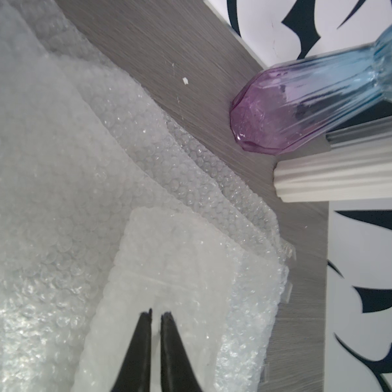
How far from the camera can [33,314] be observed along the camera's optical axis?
119mm

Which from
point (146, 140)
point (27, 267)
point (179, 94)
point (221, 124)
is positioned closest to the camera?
point (27, 267)

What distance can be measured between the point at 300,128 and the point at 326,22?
0.19 meters

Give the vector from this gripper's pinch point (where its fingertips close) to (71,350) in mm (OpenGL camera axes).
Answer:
(-66, -43, -38)

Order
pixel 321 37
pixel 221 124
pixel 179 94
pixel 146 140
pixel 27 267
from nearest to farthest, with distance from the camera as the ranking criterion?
pixel 27 267 → pixel 146 140 → pixel 179 94 → pixel 221 124 → pixel 321 37

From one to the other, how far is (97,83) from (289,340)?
14.89 inches

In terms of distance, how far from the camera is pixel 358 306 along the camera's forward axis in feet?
1.60

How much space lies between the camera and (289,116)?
251mm

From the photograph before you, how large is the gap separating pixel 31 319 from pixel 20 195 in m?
0.07

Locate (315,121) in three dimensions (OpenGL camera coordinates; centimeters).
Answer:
(11.7, 7.0, -24.4)

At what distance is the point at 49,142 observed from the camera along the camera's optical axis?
13.3 cm

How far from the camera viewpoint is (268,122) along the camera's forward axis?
26.2 centimetres

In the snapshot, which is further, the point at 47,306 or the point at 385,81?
the point at 385,81

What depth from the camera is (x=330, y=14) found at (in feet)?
1.07

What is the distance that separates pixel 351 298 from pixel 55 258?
564 millimetres

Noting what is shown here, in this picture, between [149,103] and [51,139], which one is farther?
[149,103]

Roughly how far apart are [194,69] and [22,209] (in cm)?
21.2

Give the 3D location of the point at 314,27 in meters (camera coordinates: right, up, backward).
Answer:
(0.161, 0.220, -0.340)

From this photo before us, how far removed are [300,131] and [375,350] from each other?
437mm

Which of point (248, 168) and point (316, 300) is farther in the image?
point (316, 300)

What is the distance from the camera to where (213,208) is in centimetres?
23.8

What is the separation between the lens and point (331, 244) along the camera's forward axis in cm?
45.6

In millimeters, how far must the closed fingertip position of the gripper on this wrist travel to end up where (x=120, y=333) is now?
81

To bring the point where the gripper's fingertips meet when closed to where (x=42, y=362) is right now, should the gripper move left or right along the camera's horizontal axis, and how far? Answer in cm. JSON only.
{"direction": "left", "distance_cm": 7.8}

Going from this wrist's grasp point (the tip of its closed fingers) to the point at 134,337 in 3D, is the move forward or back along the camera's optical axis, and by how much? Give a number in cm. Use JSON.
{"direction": "back", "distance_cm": 1.8}

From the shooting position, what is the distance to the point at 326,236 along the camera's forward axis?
443 millimetres

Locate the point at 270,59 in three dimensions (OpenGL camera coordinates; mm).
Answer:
(118, 208, -386)
